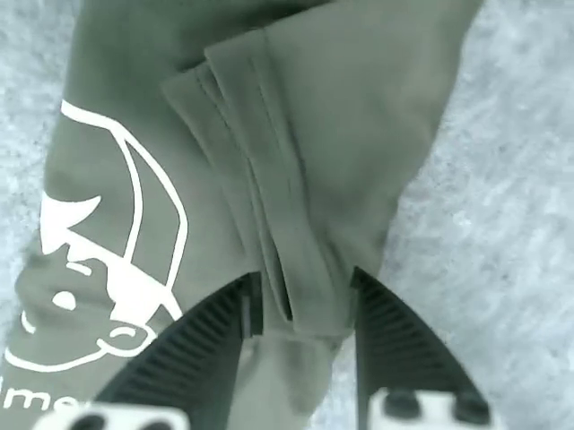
The surface at (482, 235) or the olive shirt @ (359, 117), farther from camera?
Answer: the surface at (482, 235)
